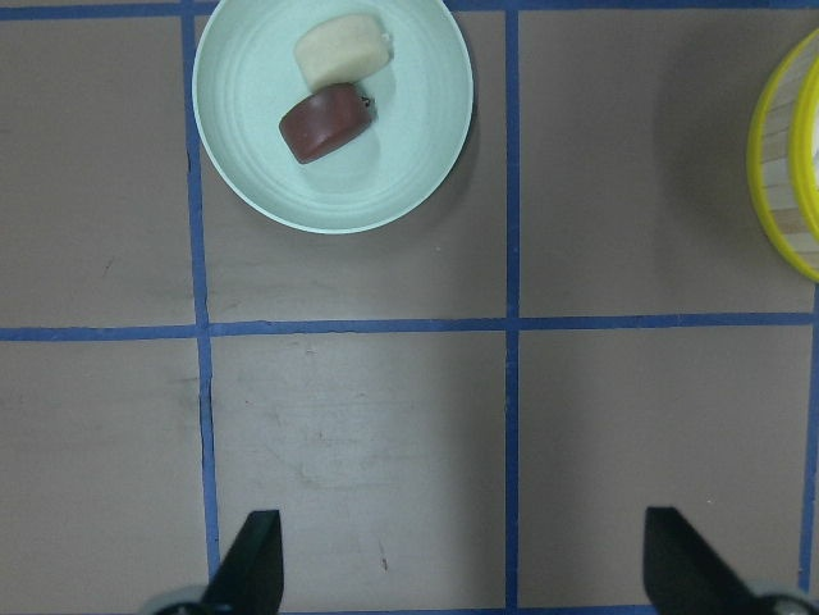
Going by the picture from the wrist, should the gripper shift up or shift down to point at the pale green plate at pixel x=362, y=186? Up.
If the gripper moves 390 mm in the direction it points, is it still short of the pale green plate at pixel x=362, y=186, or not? No.
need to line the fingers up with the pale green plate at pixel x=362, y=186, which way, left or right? Left.
